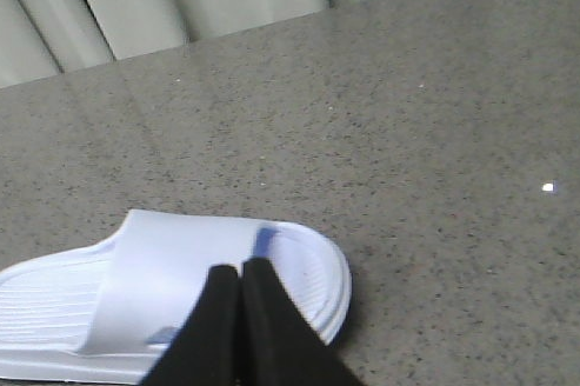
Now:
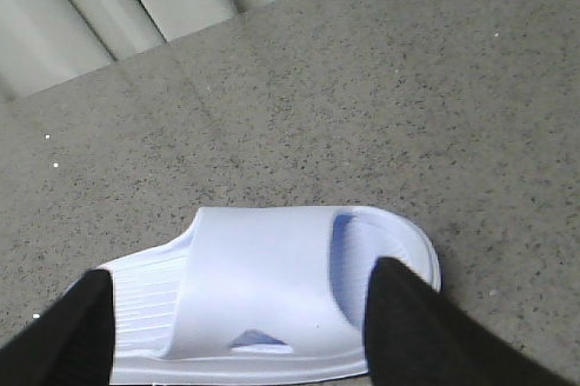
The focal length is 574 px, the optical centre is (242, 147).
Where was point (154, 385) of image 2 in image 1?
[67, 381]
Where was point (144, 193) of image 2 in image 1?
[75, 199]
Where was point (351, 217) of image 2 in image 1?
[275, 231]
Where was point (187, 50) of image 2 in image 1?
[136, 69]
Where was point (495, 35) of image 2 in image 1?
[420, 86]
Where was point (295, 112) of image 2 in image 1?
[234, 136]
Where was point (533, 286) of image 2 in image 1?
[433, 306]
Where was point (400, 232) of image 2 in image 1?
[319, 248]
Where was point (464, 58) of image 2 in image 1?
[392, 103]
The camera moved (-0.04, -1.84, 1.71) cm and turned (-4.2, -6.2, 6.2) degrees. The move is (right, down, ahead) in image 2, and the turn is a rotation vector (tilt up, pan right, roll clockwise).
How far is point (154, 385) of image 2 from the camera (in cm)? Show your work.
Same point in image 1: (67, 381)
Lens distortion: small
With the camera's turn undone = (67, 381) rotated by (4.2, 6.2, -6.2) degrees = (159, 342)
Disparity in y = 342 − 385 = -43 px
Pixels from centre = 342 − 147 = 195 px
Depth = (focal length × move down − pixels from centre × move ahead) ÷ disparity = (574 × (-1.84) − 195 × 1.71) ÷ (-43) = (-1056.16 − 333.45) ÷ (-43) = -1389.61 ÷ (-43) = 32.3 cm
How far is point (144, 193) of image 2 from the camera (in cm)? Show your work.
Same point in image 1: (75, 199)
Lens distortion: small
With the camera's turn undone = (75, 199) rotated by (4.2, 6.2, -6.2) degrees = (145, 170)
Disparity in y = 170 − 193 = -23 px
Pixels from centre = 170 − 147 = 23 px
Depth = (focal length × move down − pixels from centre × move ahead) ÷ disparity = (574 × (-1.84) − 23 × 1.71) ÷ (-23) = (-1056.16 − 39.33) ÷ (-23) = -1095.49 ÷ (-23) = 47.6 cm
